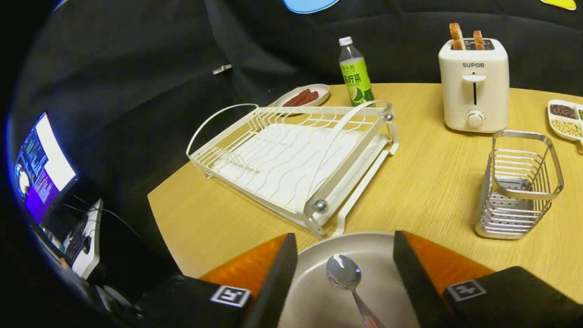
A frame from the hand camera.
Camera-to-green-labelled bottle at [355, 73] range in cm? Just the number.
45.7
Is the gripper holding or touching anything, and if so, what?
The gripper's jaws are open and it doesn't appear to be holding anything.
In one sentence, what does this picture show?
A gripper reaches over a wooden table set with kitchen items, including a wire rack, a toaster, a bottle and a metal basket, with dark cloth behind.
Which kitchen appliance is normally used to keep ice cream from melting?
A freezer
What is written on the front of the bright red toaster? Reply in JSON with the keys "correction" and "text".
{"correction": "The toaster is white, not red.", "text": "SUPOR"}
